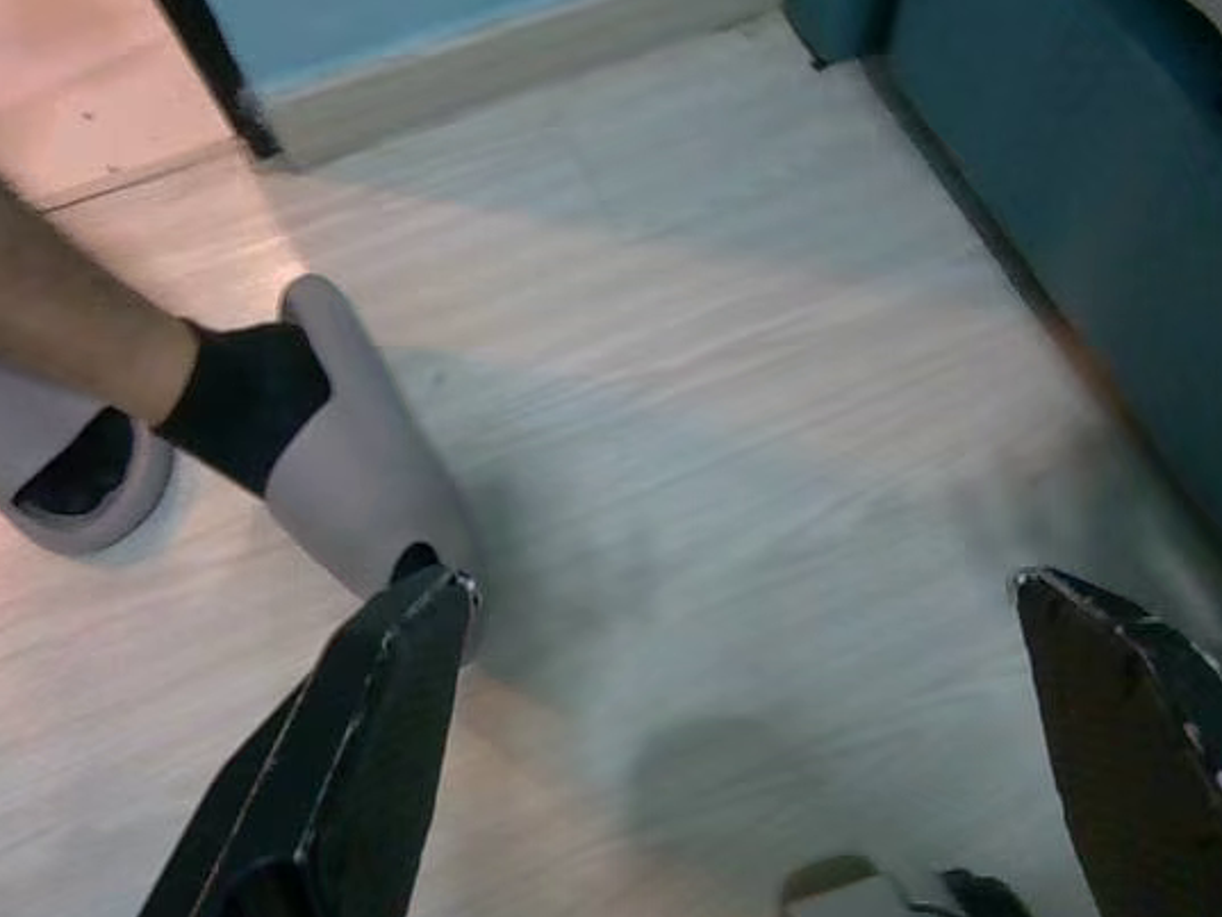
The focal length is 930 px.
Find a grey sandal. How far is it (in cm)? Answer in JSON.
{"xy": [362, 490], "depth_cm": 51.0}
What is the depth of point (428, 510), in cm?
50.8
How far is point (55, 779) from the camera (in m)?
0.54
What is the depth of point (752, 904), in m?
0.52
